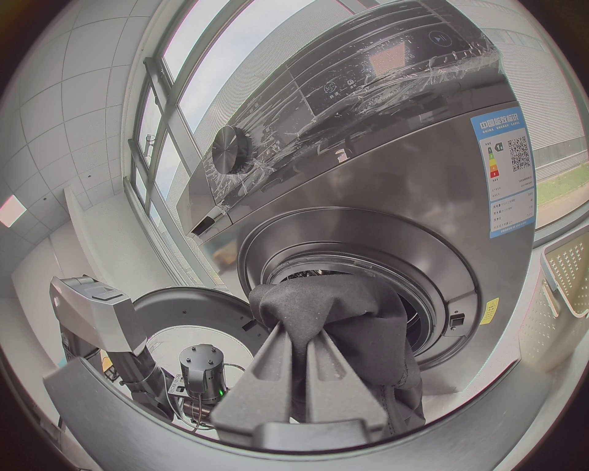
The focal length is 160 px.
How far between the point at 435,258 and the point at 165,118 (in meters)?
1.838

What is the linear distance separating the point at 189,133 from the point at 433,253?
169.4cm

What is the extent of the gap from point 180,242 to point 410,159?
2769 mm

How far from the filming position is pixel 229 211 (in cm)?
23.6

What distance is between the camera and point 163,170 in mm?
1650

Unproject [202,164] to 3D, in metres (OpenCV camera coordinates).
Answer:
(-0.153, -0.118, 0.228)

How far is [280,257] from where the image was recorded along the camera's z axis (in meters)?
0.250

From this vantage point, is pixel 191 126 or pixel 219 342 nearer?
pixel 219 342

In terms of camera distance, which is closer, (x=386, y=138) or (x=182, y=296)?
(x=386, y=138)

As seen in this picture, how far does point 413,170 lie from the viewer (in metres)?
0.107

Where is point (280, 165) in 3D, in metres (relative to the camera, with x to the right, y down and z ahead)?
(-0.015, -0.072, 0.156)

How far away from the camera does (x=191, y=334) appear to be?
28.5 centimetres

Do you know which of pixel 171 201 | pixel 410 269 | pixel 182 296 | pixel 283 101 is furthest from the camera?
pixel 171 201

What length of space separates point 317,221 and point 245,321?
0.300 m

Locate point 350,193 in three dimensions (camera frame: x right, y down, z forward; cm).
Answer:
(5.2, -4.0, 14.4)

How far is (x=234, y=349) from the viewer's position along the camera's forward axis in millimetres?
320

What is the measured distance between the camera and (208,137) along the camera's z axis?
104.1cm

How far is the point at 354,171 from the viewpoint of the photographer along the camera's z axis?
13.1 centimetres

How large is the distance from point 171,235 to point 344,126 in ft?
9.070

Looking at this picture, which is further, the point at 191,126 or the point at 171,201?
the point at 171,201

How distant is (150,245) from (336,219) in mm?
4015

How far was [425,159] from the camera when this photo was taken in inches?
3.86

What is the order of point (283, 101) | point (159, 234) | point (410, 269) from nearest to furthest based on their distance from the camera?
point (283, 101), point (410, 269), point (159, 234)
